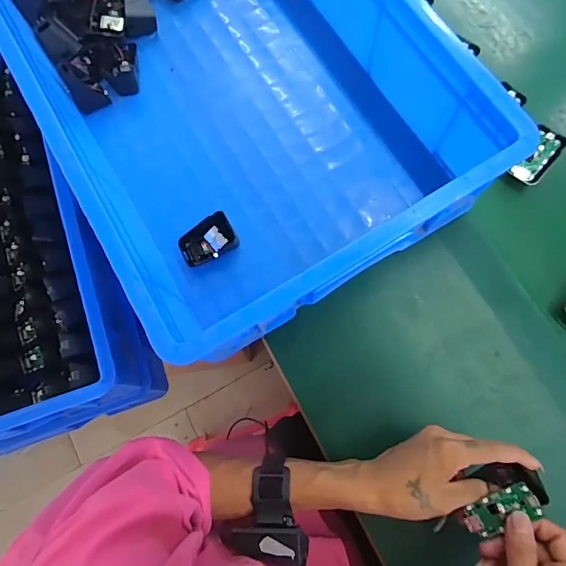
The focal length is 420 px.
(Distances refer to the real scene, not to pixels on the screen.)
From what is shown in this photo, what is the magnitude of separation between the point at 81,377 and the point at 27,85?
13.72 inches

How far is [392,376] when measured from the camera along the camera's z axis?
49.0 cm

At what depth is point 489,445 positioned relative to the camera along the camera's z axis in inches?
14.56

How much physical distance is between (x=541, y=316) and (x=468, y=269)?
3.94 inches

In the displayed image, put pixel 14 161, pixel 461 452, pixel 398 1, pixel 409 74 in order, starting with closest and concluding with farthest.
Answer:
pixel 461 452
pixel 398 1
pixel 409 74
pixel 14 161

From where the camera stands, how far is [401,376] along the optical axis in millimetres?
489

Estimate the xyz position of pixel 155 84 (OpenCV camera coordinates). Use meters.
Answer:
(-0.177, -0.275, 0.583)

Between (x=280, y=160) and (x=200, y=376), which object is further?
(x=200, y=376)

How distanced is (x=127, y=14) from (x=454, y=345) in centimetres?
59.9

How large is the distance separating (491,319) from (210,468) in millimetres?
355

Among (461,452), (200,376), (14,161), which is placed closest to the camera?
(461,452)

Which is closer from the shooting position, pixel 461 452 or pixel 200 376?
pixel 461 452

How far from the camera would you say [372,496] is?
0.374m

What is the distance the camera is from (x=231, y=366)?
121.3cm

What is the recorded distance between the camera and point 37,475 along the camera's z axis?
3.805ft

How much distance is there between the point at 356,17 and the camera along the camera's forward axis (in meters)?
0.511

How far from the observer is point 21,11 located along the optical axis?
556 millimetres

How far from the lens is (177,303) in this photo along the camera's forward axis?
1.601 feet

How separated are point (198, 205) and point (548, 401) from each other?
1.544 ft

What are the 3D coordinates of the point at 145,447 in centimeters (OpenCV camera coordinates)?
(-12.3, 14.7, 37.5)

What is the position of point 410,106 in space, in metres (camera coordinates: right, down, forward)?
(0.155, -0.215, 0.511)

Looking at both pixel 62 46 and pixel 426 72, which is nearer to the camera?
pixel 426 72

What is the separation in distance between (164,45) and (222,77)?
103 mm
